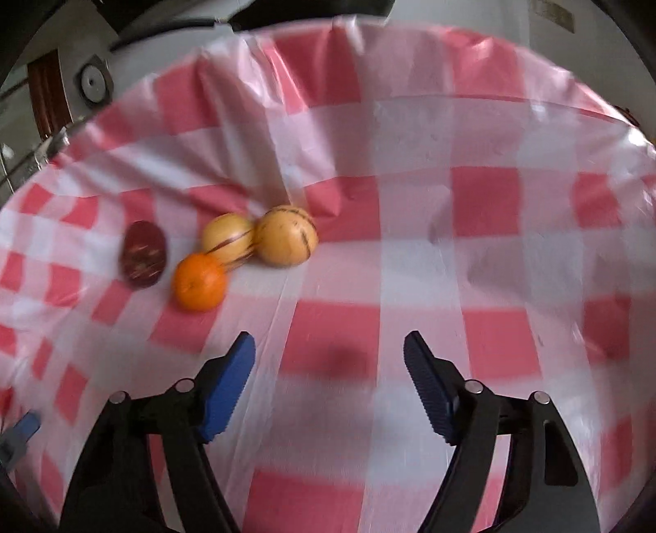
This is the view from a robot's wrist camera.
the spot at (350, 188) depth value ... 18.3 cm
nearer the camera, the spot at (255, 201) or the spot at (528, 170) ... the spot at (528, 170)
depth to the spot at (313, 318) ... 16.1 cm
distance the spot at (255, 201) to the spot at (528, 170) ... 21.7 cm
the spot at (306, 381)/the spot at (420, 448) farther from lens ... the spot at (306, 381)
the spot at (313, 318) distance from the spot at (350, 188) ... 9.9 cm
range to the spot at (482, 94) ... 10.4 cm
